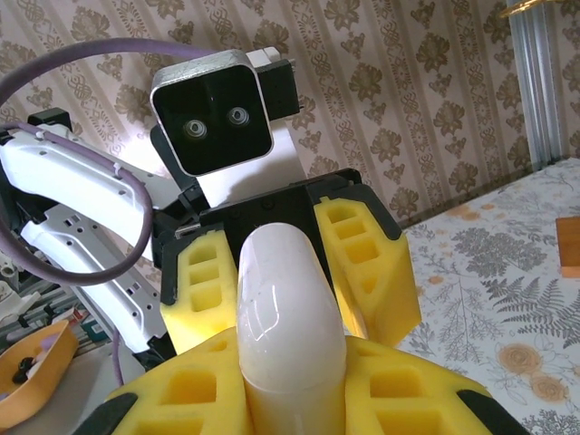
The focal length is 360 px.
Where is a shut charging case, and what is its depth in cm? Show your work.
Location: (286, 289)
Edge pixels: (237, 328), (343, 328)
Size in pixels = 343 - 237 = 106 px
Real size: about 2.0 cm
Distance from the camera = focal length * real size / size in pixels = 360 * 2.0 / 106 = 6.8 cm
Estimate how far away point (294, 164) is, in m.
0.18
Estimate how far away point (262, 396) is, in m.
0.06
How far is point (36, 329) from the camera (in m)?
1.11
